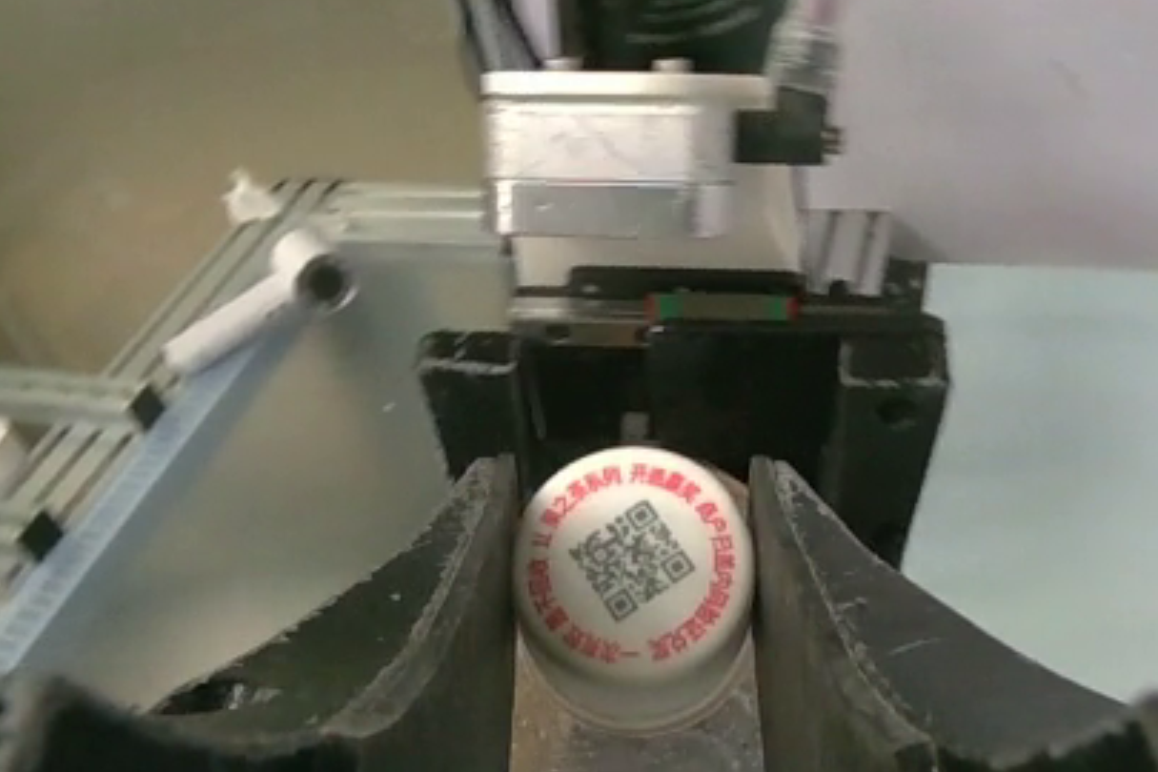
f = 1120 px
[request] In a y-up frame laid over the photo, is the y component of the offset vector from the bottle near (x=633, y=727) toward the white cap near (x=633, y=541) positive or negative?
[reply] positive
[request] If the image is covered over from the bottom upward, is the bottle near (x=633, y=727) hidden before the white cap near (x=633, y=541)?
[reply] yes
